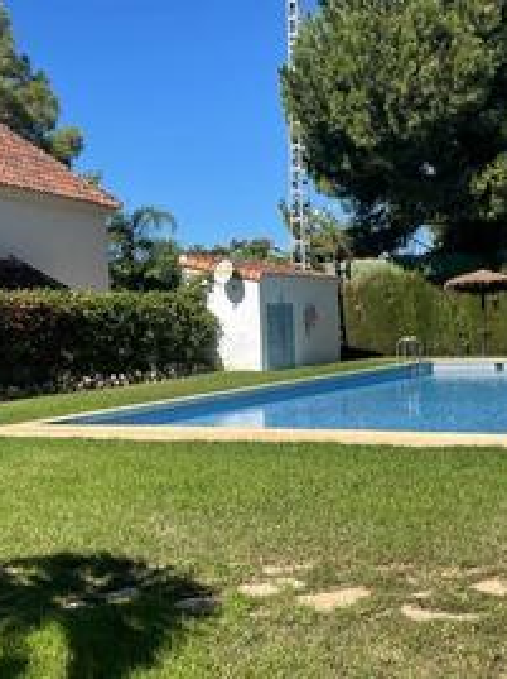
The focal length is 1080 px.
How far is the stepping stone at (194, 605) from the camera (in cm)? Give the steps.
Edges: (174, 606), (219, 603)
Physical size ≈ 24.4 cm
Apparent size = √((219 − 174)² + (606 − 603)²) = 45 px
Distance = focal length × physical size ÷ apparent size = 1080 × 24.4 ÷ 45 = 585.6 cm
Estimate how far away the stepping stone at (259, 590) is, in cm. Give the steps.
Edges: (238, 591), (281, 588)
Physical size ≈ 24.1 cm
Apparent size = √((281 − 238)² + (591 − 588)²) = 43 px
Distance = focal length × physical size ÷ apparent size = 1080 × 24.1 ÷ 43 = 605.3 cm
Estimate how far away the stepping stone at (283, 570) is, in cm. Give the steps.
Edges: (261, 571), (312, 568)
Physical size ≈ 30.4 cm
Apparent size = √((312 − 261)² + (571 − 568)²) = 51 px
Distance = focal length × physical size ÷ apparent size = 1080 × 30.4 ÷ 51 = 643.8 cm
